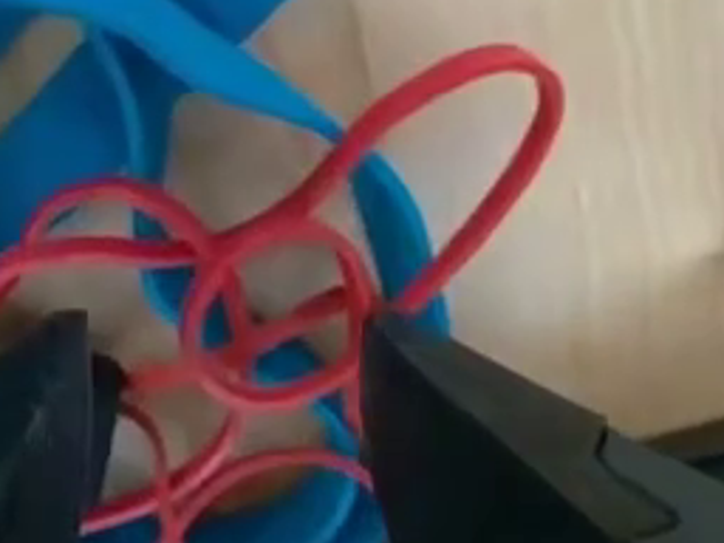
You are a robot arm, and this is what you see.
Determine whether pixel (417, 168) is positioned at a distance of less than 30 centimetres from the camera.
yes
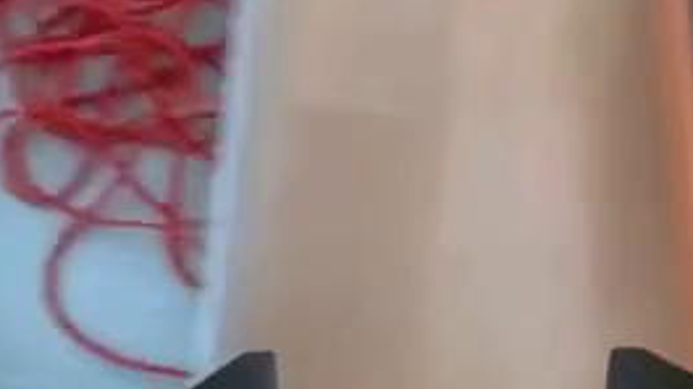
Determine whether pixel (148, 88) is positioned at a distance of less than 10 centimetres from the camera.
no
